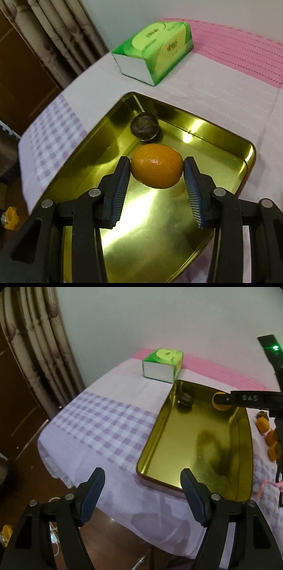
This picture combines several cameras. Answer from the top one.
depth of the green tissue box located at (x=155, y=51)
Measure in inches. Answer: 9.7 in from the camera.
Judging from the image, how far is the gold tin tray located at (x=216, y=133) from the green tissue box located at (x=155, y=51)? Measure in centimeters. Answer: I'd say 16.2 cm.
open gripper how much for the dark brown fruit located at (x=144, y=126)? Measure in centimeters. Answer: Somewhere near 3.7 cm.
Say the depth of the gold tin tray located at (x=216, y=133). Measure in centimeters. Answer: Maybe 16.0 cm.
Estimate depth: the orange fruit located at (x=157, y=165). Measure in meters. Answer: It's about 0.108 m away.
